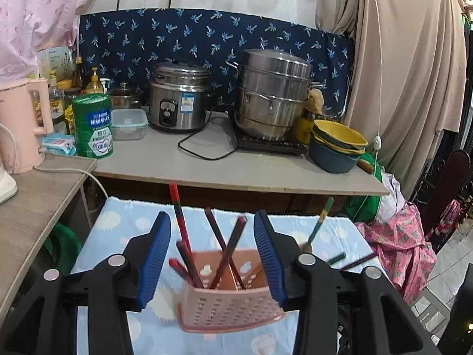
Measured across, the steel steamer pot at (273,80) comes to 248 millimetres.
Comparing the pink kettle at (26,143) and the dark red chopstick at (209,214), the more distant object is the pink kettle.
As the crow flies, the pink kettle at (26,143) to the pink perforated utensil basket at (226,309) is 613 millimetres.
